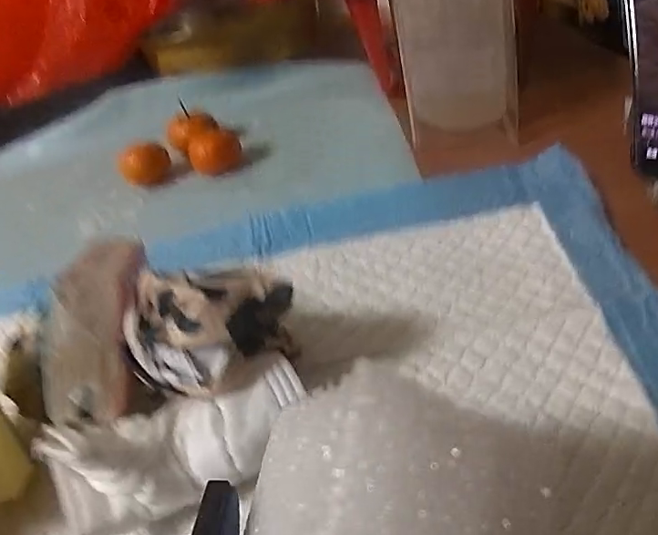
**Not the pixel distance, the real one: how far is the patterned cloth at (205, 318) from the plastic jug at (452, 17), in cm? Digits only.**
24.5

**Answer this for the image: the point at (436, 327) closer to the camera than the patterned cloth at (205, 318)? Return a boolean.**
false

**I want to know how far the plastic jug at (452, 17) is from the camera. (Unit: cm) Digits only.**
30.3

**how much farther is the point at (255, 181) compared to the point at (656, 174)
(Unit: cm) Digits only.**
9.1

**The point at (267, 19) or the point at (491, 300): which one is nearer the camera?**
point at (491, 300)

**the depth at the point at (335, 11), in cm? Digits only.**
56.5

**Judge whether the point at (392, 67) lies more than 70 cm away from the camera. Return a boolean.**
false

